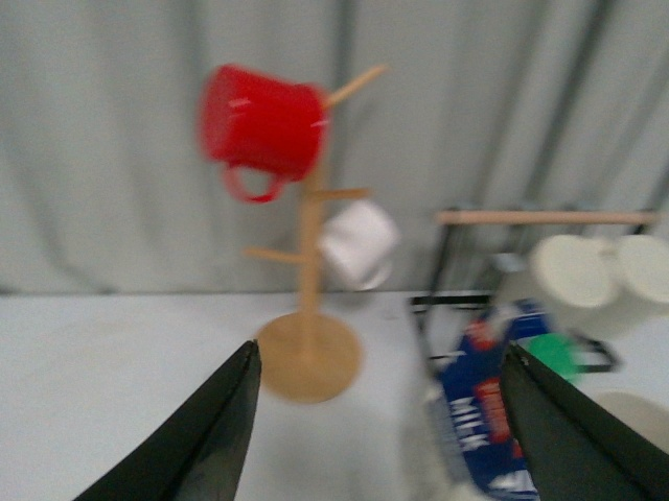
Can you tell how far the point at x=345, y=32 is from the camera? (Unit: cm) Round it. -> 35
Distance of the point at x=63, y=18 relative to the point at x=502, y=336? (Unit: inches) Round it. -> 16
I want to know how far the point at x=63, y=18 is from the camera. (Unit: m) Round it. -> 0.32
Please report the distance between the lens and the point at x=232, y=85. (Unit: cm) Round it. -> 27
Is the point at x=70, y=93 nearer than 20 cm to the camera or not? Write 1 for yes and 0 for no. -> 0
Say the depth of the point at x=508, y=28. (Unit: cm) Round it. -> 37
